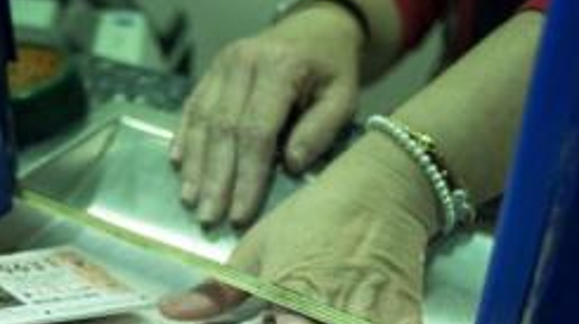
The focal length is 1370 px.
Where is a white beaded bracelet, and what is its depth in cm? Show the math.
Location: (431, 169)
Edge pixels: (379, 114), (469, 221)
Size in pixels = √((469 − 379)² + (221 − 114)²) = 140 px
Actual size ≈ 6.5 cm
Depth = focal length × actual size ÷ size in pixels = 1370 × 6.5 ÷ 140 = 63.6 cm
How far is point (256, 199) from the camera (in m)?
0.713
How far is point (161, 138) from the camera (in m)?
0.779
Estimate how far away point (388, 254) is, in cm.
62.9
